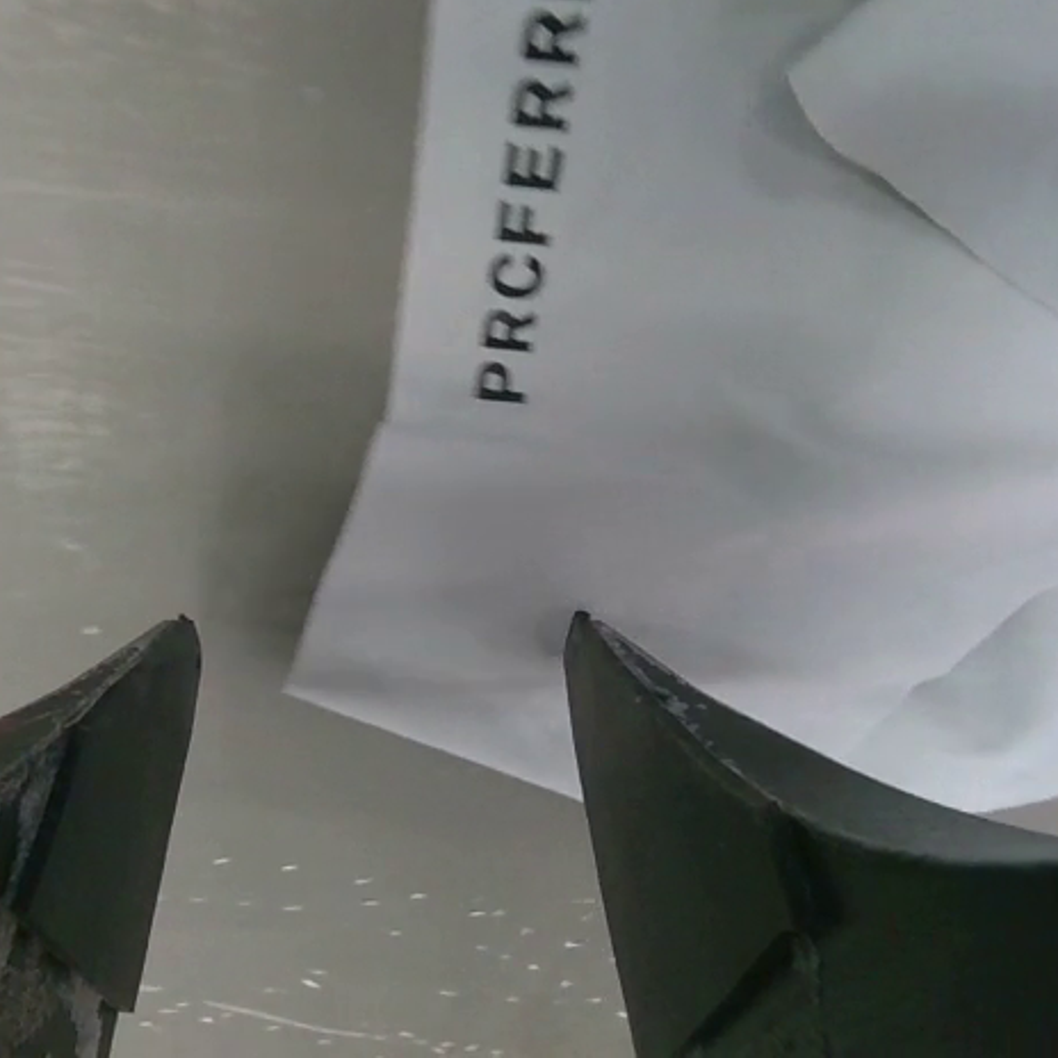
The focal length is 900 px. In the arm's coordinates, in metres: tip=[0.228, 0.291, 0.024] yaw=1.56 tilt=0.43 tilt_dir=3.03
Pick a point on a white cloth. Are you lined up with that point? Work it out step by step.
White cloth: at (806, 452)
Where the gripper would land: (378, 607)
Error right in the image ≈ 0.070 m
Error up in the image ≈ 0.030 m
Image right, in the arm's axes = (cos(yaw), sin(yaw)) = (cos(1.56), sin(1.56)) = (0.011, 1.000)
Image up, in the arm's axes = (-sin(yaw), cos(yaw)) = (-1.000, 0.011)
Move = error right × image right + error up × image up = 0.070 × (0.011, 1.000) + 0.030 × (-1.000, 0.011) = (-0.029, 0.070) m
New position = tip + move = (0.228, 0.291) + (-0.029, 0.070) = (0.199, 0.361) m
Length of the move = √((-0.029)² + 0.070²) = 0.076 m
Lined up (within 0.02 m)? 0.076 ≥ 0.02, so no
